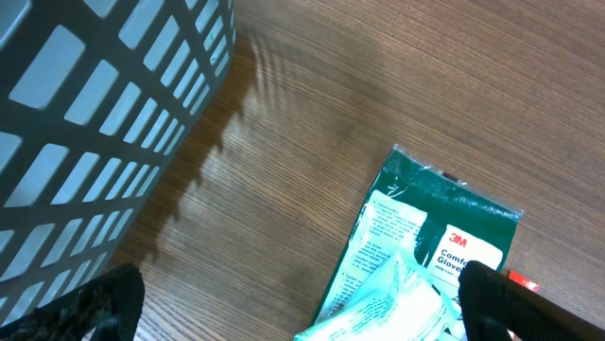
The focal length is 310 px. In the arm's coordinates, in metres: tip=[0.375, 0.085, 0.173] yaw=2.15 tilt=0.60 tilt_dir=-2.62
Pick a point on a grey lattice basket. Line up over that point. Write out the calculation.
Grey lattice basket: at (114, 64)
Where the gripper would land: (294, 237)
Error right in the image: about -0.074 m
Error up in the image: about 0.078 m
Image right, in the arm's axes = (cos(yaw), sin(yaw)) = (cos(2.15), sin(2.15)) = (-0.547, 0.837)
Image up, in the arm's axes = (-sin(yaw), cos(yaw)) = (-0.837, -0.547)
Move = error right * image right + error up * image up = -0.074 * (-0.547, 0.837) + 0.078 * (-0.837, -0.547) = (-0.025, -0.105) m
Target = tip + move = (0.375, 0.085) + (-0.025, -0.105) = (0.350, -0.020) m
Length of the move = sqrt((-0.025)^2 + (-0.105)^2) = 0.108 m
Lined up to begin with (within 0.02 m)? 0.108 >= 0.02, so no
